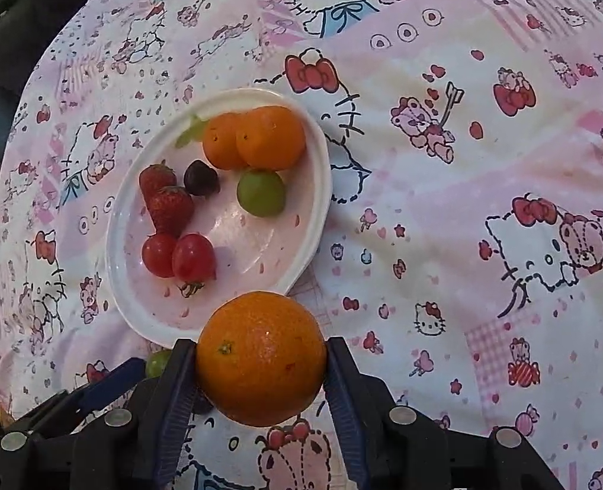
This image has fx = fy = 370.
[INFO] the plate at (311,241) z-depth: 20.1 centimeters
[INFO] farther-by the spot at (10,268) vs the spot at (512,222): 19.7 centimeters
[INFO] the patterned sheet at (512,158) vs the spot at (286,395) depth delta: 7.3 centimeters
